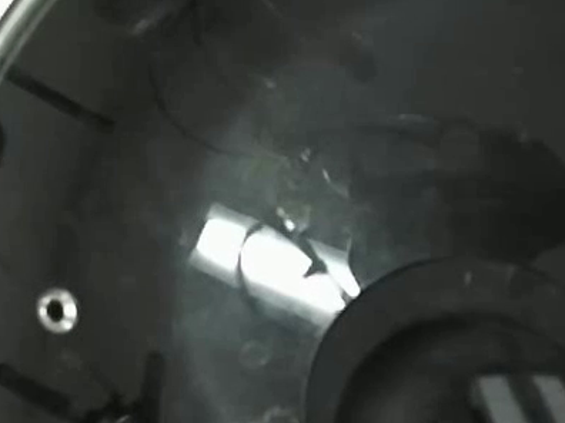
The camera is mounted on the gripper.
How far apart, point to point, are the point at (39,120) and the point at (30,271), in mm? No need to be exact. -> Somewhere around 32 millimeters.
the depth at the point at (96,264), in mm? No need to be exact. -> Maybe 229 millimeters.
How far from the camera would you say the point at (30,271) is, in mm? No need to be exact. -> About 225 millimeters.
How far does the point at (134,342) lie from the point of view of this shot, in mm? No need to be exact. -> Roughly 228 millimeters.
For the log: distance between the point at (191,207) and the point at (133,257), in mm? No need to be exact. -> About 17 millimeters, straight-line.
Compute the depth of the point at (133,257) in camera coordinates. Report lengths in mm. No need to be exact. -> Approximately 230 millimeters.
